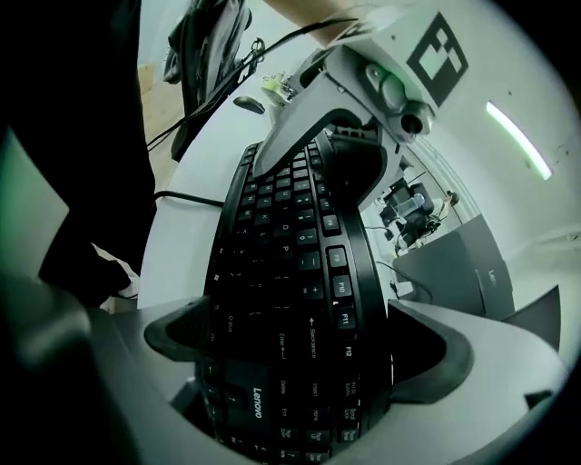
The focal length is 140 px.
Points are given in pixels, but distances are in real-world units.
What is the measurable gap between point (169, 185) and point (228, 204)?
0.300ft

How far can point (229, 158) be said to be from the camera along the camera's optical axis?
0.211 meters

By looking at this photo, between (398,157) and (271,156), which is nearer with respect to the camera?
(271,156)

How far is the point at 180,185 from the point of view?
0.140m

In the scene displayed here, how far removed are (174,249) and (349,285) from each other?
0.160 meters

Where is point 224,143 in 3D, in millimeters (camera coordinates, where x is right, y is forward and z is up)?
(-129, 221, 171)

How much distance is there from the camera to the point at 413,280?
33.8cm

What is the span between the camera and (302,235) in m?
0.107

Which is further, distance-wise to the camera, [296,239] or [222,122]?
[222,122]

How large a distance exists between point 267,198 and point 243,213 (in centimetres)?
2.6

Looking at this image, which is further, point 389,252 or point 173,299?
point 389,252

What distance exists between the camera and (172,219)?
12.1 centimetres

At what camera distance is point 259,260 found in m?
0.104

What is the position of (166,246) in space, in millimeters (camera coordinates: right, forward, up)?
(-124, 107, -15)

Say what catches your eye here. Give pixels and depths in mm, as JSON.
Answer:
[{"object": "keyboard", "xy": [290, 263], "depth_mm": 100}]

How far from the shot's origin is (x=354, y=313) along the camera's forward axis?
7.8cm

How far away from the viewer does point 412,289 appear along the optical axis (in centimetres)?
33.1

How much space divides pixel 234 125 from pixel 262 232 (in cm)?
32.3
